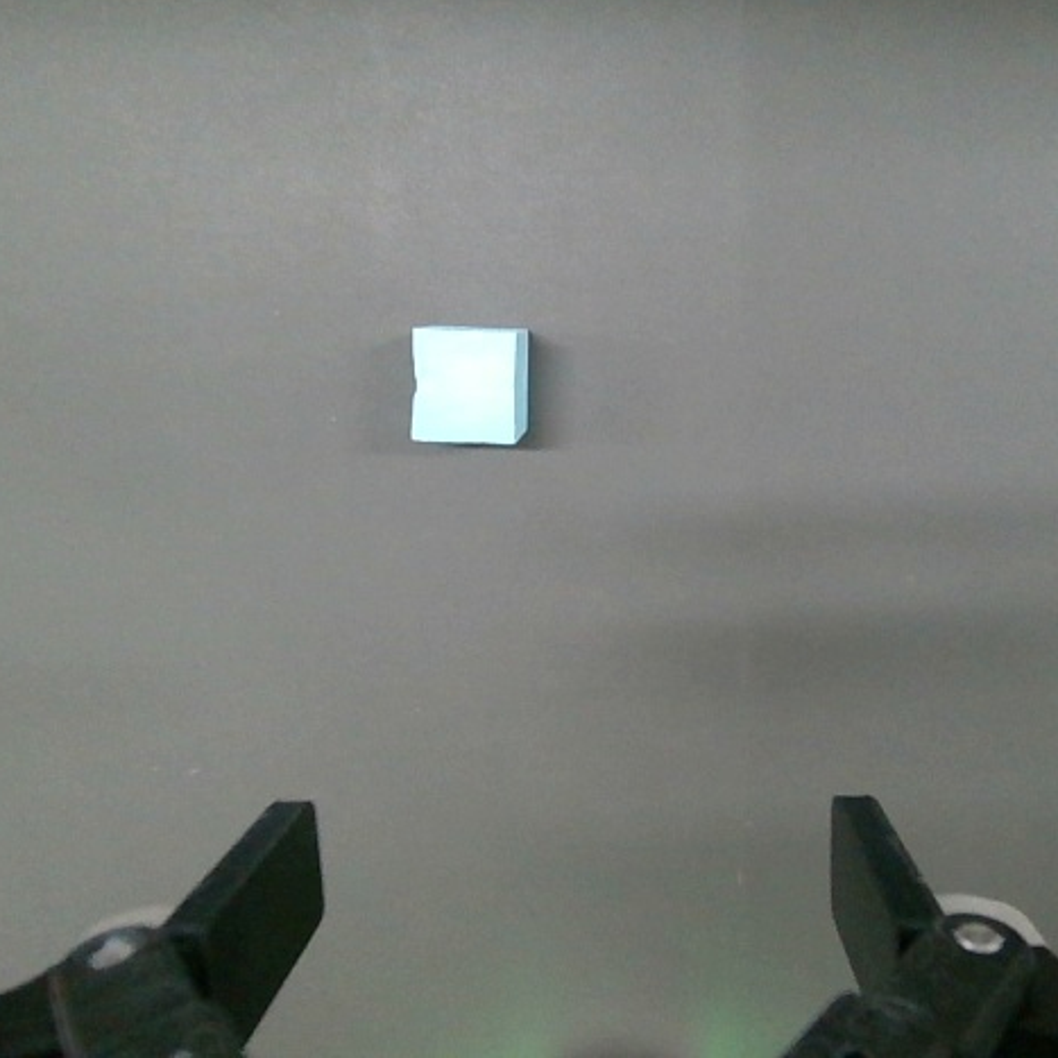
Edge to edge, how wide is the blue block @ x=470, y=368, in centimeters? 6.1 cm
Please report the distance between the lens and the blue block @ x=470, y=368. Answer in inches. 19.4 in
